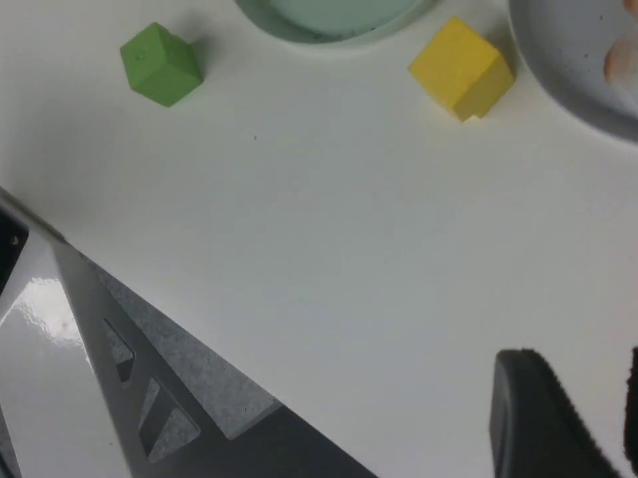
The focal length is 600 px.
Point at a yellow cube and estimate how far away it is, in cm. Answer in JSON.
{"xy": [458, 68], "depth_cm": 29.7}
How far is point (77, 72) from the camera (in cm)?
48.8
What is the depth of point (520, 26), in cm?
31.0
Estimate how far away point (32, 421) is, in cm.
49.2
